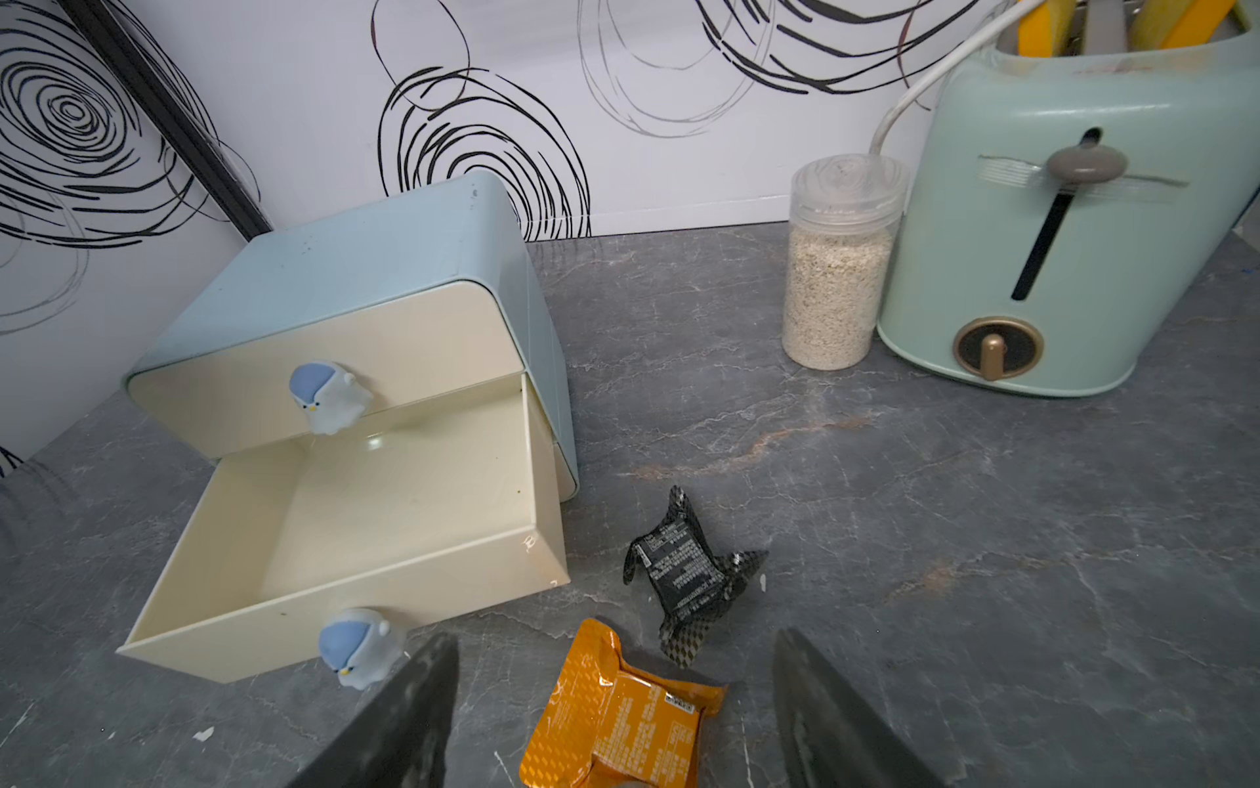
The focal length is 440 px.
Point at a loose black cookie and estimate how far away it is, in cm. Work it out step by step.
Position in the image: (688, 580)
Edges: (632, 542), (727, 611)
Span in the image = sqrt((727 - 632)^2 + (611 - 542)^2) = 117 px
Real span: about 5.9 cm
Distance from the camera = focal length * real span / span in the image = 440 * 5.9 / 117 = 22.2 cm
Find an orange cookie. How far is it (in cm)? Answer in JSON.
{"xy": [620, 710], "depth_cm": 20.2}
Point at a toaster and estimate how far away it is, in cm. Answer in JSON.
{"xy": [1090, 240], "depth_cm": 20.4}
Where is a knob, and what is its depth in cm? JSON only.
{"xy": [357, 645], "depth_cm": 17.1}
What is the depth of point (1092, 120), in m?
0.184
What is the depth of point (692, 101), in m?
0.490
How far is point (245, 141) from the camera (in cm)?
65.8
